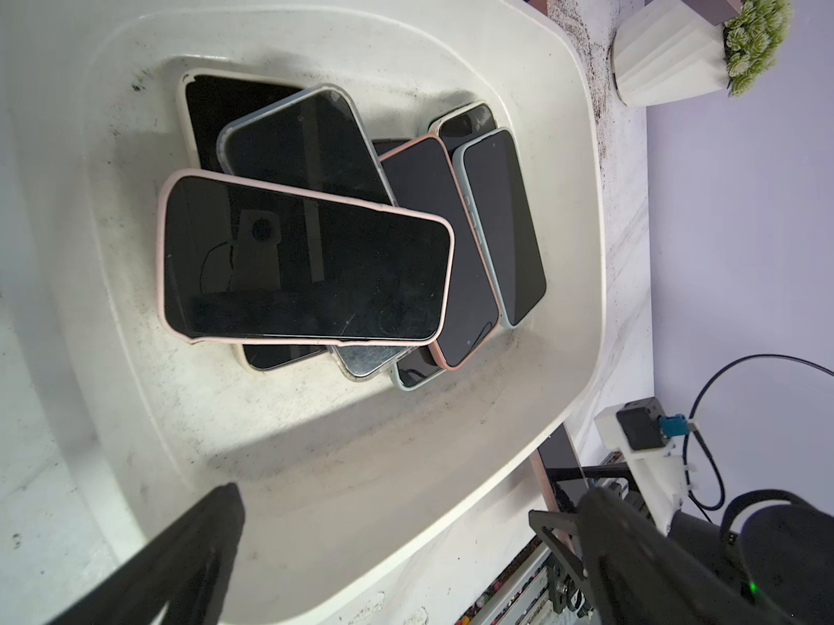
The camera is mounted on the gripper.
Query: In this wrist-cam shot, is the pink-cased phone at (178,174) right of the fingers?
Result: No.
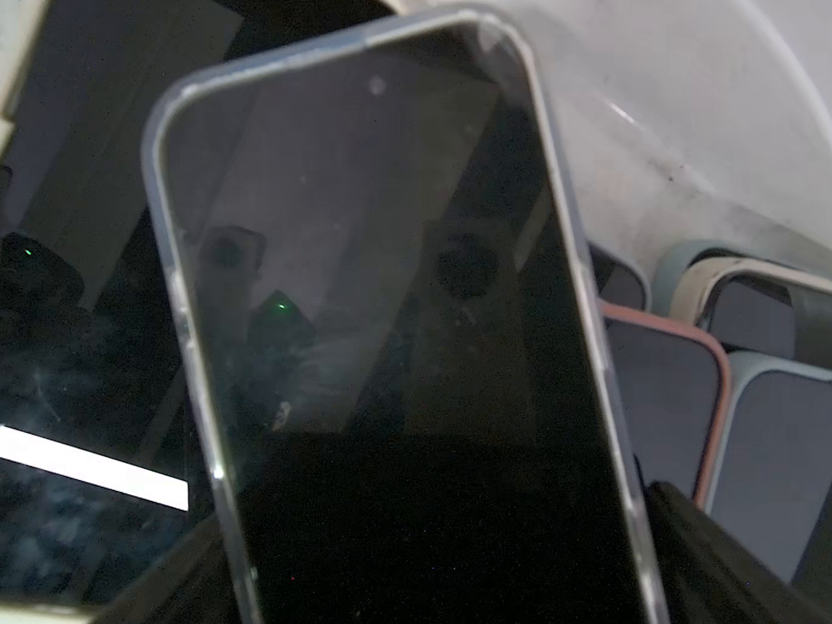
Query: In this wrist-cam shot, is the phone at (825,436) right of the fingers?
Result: Yes.
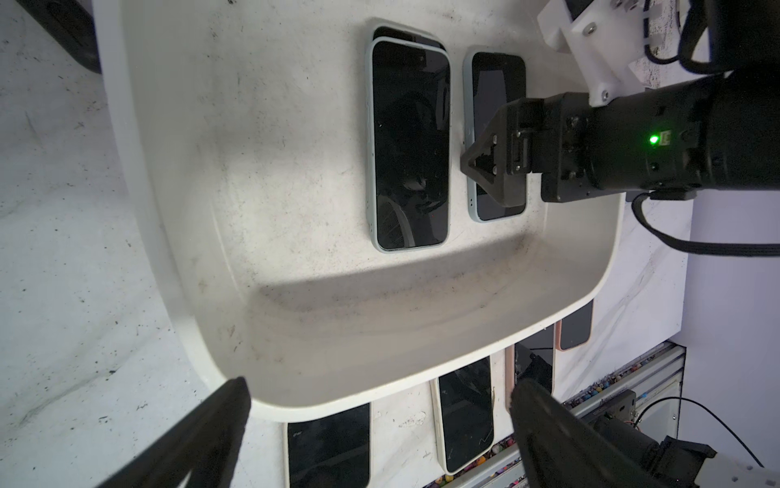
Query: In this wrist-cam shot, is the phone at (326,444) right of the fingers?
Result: No.
